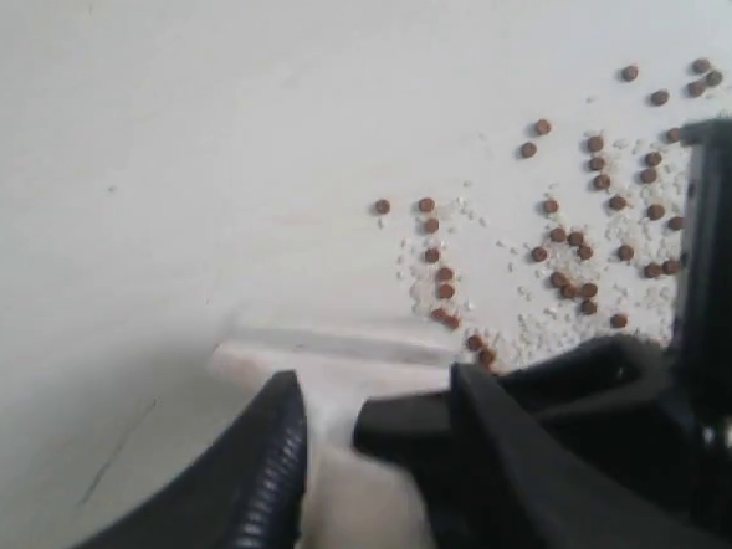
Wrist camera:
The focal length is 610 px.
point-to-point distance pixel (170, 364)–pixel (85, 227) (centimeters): 8.1
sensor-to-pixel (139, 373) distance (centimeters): 31.6
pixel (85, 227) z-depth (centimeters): 31.1
